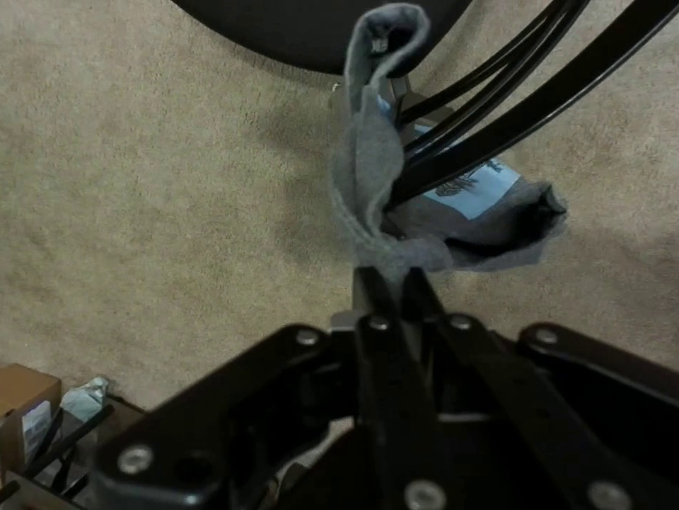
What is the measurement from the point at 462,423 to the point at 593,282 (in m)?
1.130

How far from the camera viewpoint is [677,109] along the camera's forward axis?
38.99 inches

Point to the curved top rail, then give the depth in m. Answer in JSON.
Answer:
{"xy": [516, 122], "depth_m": 0.275}

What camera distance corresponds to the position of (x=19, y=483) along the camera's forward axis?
1272 millimetres

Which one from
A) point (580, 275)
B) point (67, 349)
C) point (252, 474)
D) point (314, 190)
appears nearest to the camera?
point (252, 474)

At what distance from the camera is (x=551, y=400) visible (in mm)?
95

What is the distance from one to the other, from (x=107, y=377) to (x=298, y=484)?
5.567 feet

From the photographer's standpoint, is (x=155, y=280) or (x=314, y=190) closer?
(x=314, y=190)

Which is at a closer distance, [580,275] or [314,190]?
[580,275]

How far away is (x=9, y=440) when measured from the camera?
1.469 metres

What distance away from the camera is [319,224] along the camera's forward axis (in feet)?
4.083

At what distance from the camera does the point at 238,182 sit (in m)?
1.272

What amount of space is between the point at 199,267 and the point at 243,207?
0.222 meters

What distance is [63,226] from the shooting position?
1.468 meters

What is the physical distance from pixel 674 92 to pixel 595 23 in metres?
0.188

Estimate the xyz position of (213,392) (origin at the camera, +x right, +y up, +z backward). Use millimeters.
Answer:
(-25, -27, -99)

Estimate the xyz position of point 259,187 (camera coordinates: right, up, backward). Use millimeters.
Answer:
(-199, 166, -1261)

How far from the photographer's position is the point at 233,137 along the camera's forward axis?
1.244m
